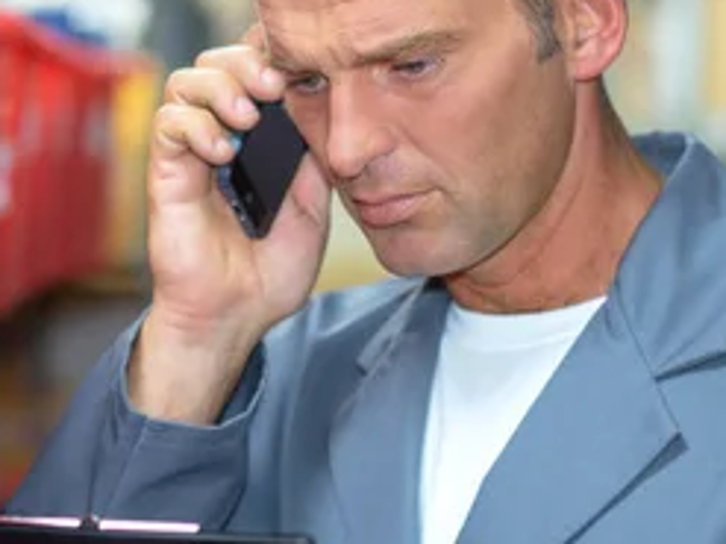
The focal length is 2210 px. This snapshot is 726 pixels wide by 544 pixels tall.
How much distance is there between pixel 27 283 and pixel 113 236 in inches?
46.1

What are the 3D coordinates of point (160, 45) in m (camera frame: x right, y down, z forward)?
(-0.48, -0.53, 5.16)

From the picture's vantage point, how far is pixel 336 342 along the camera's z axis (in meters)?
2.09

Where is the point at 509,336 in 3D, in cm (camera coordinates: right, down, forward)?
(13, 6, 190)

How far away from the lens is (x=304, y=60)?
1712 mm

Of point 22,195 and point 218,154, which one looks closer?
point 218,154

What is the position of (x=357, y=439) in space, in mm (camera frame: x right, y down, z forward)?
(-5, 146, 1923)

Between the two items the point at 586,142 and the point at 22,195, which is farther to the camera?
the point at 22,195

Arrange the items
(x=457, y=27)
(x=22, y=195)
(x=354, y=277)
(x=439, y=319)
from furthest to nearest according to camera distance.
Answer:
1. (x=354, y=277)
2. (x=22, y=195)
3. (x=439, y=319)
4. (x=457, y=27)

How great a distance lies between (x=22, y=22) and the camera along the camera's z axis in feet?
7.84

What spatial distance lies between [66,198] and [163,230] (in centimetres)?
121

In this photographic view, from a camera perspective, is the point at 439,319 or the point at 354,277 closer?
the point at 439,319

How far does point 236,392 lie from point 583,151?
373 millimetres

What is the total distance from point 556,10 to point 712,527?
0.43 meters

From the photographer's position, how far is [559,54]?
1785 millimetres

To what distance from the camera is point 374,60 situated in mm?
1677

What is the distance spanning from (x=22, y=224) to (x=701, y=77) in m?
4.26

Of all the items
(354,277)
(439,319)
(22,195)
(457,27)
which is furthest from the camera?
(354,277)

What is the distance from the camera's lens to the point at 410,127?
170 centimetres

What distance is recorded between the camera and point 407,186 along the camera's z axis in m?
1.72

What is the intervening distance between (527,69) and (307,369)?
0.46 metres

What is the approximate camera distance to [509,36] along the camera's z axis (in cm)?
173

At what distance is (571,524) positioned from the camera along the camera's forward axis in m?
1.74
